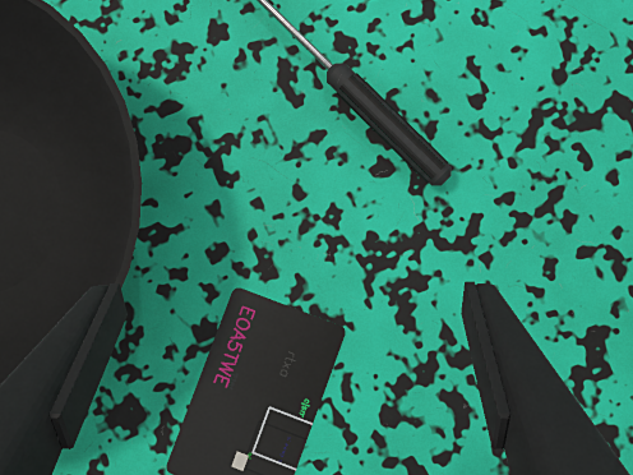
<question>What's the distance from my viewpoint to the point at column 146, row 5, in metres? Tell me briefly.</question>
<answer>Estimated at 0.304 m.</answer>
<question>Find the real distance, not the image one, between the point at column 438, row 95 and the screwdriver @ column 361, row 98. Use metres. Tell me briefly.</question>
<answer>They're about 0.038 m apart.</answer>
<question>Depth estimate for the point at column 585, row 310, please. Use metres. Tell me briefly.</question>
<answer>That's 0.287 m.</answer>
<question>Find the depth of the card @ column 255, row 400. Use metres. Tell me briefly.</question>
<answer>0.292 m or so.</answer>
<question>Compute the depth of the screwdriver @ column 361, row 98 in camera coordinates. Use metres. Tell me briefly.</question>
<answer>0.285 m from the camera.</answer>
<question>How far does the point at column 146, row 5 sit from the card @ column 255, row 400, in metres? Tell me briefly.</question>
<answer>My estimate is 0.189 m.</answer>
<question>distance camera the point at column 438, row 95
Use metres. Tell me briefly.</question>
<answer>Depth: 0.295 m.</answer>
